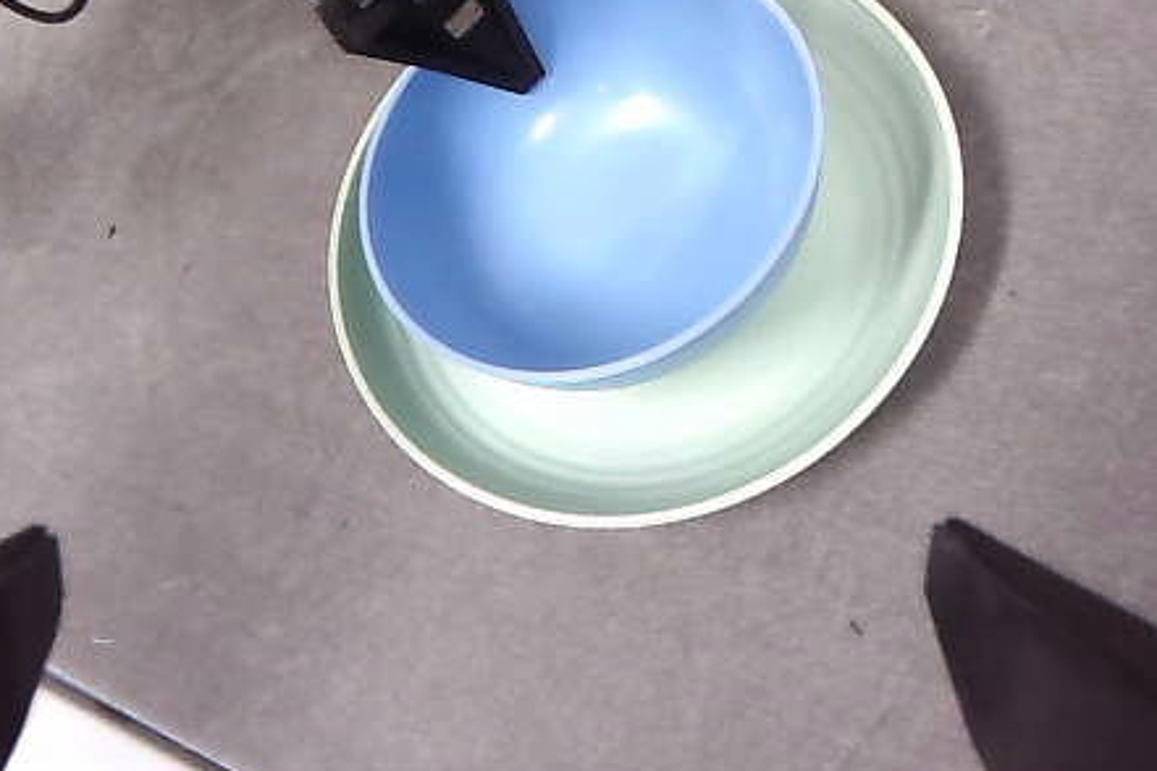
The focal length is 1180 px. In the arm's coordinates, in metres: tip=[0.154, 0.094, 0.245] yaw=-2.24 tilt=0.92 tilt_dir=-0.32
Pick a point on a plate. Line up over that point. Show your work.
Plate: pixel (840, 334)
Going straight down, the gripper lands at: (840, 761)
Error right in the picture ~ 0.015 m
Error up in the picture ~ 0.115 m
Picture right, in the arm's axes = (cos(yaw), sin(yaw)) = (cos(-2.24), sin(-2.24)) = (-0.620, -0.784)
Picture up, in the arm's axes = (-sin(yaw), cos(yaw)) = (0.784, -0.620)
Move = error right * picture right + error up * picture up = 0.015 * (-0.620, -0.784) + 0.115 * (0.784, -0.620) = (0.081, -0.083) m
Goal = tip + move = (0.154, 0.094) + (0.081, -0.083) = (0.235, 0.011) m
Distance to move = sqrt(0.081**2 + (-0.083)**2) = 0.116 m
Lined up before the move (within 0.02 m)? 0.116 >= 0.02, so no
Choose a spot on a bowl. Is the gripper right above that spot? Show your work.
Bowl: pixel (591, 163)
Going straight down, the gripper lands at: (840, 761)
Error right in the picture ~ -0.056 m
Error up in the picture ~ 0.183 m
Picture right, in the arm's axes = (cos(yaw), sin(yaw)) = (cos(-2.24), sin(-2.24)) = (-0.620, -0.784)
Picture up, in the arm's axes = (-sin(yaw), cos(yaw)) = (0.784, -0.620)
Move = error right * picture right + error up * picture up = -0.056 * (-0.620, -0.784) + 0.183 * (0.784, -0.620) = (0.178, -0.070) m
Goal = tip + move = (0.154, 0.094) + (0.178, -0.070) = (0.332, 0.024) m
Distance to move = sqrt(0.178**2 + (-0.070)**2) = 0.191 m
Lined up (within 0.02 m)? 0.191 >= 0.02, so no
